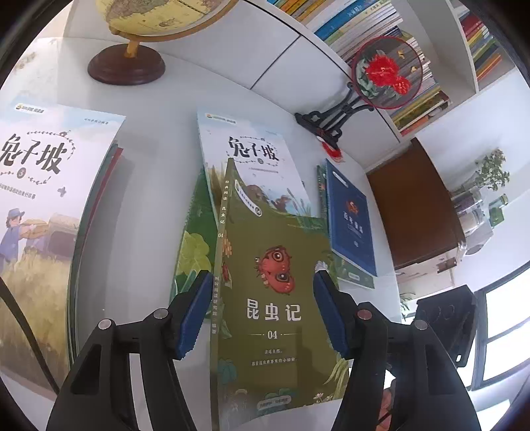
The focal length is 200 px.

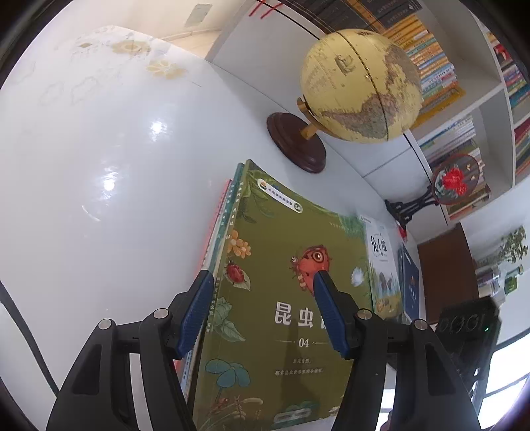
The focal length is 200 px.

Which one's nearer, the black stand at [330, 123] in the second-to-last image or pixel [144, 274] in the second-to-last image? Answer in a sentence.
That would be pixel [144, 274] in the second-to-last image.
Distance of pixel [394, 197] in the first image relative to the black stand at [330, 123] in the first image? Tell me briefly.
31.6 cm or so.
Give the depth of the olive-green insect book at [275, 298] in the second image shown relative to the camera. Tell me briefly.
Around 13.5 cm.
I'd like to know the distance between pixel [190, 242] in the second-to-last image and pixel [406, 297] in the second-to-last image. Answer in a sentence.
I'd say 176.0 cm.
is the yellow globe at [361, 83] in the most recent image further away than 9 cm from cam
Yes
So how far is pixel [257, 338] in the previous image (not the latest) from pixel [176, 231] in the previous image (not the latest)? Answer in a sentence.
The distance is about 11.6 cm.
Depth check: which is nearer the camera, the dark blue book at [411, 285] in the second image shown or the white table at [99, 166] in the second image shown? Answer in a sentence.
That's the white table.
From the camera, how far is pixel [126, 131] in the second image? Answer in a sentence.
It's roughly 16.1 cm from the lens.
